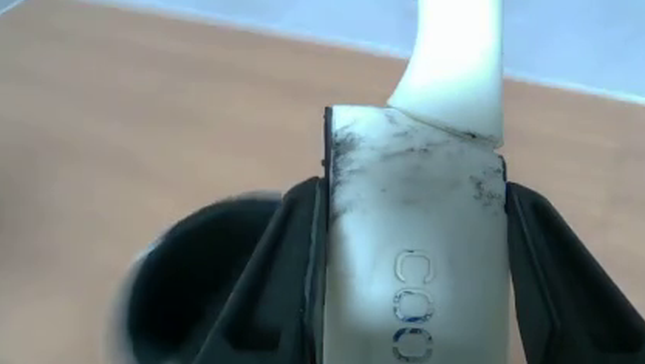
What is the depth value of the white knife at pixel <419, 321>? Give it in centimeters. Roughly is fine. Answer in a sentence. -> The white knife at pixel <419, 321> appears at a camera distance of 11 cm.
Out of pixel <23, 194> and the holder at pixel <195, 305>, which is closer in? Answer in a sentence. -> In the comparison between pixel <23, 194> and the holder at pixel <195, 305>, the closer to the camera is the holder at pixel <195, 305>.
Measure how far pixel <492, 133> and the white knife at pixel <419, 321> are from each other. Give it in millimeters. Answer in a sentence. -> The distance separating pixel <492, 133> and the white knife at pixel <419, 321> is roughly 58 mm.
